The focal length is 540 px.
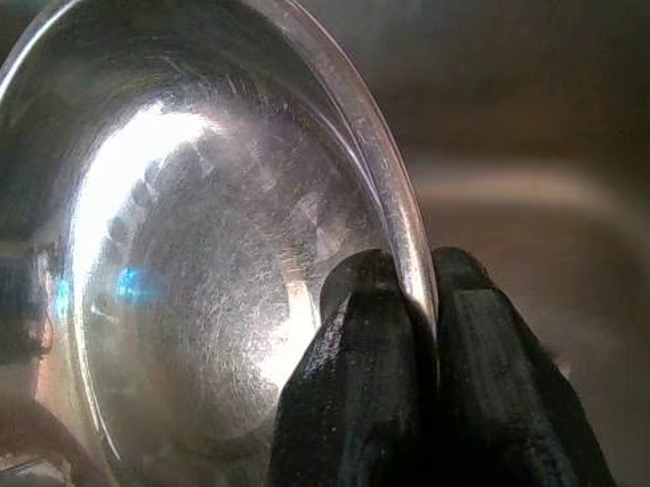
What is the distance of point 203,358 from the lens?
0.146m

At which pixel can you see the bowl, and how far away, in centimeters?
(185,256), 15.2 centimeters

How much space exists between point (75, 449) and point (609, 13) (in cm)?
26.5

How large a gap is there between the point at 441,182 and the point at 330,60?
0.247 meters

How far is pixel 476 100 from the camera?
0.890ft

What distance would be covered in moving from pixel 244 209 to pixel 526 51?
0.580ft

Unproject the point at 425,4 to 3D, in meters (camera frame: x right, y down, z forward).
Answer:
(0.045, -0.108, 0.233)

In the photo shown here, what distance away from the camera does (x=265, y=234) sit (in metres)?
0.132

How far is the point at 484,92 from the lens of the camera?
0.266m

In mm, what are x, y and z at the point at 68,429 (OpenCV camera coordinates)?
(-83, 60, 176)

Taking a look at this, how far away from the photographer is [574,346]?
0.260 meters

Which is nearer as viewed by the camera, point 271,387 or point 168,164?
point 271,387

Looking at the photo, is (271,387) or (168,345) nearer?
(271,387)

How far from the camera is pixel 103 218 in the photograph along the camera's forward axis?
0.562 ft

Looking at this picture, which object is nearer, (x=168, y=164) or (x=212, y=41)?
(x=212, y=41)

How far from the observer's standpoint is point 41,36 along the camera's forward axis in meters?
0.136

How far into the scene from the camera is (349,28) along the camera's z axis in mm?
250

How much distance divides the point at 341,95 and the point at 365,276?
2.7cm
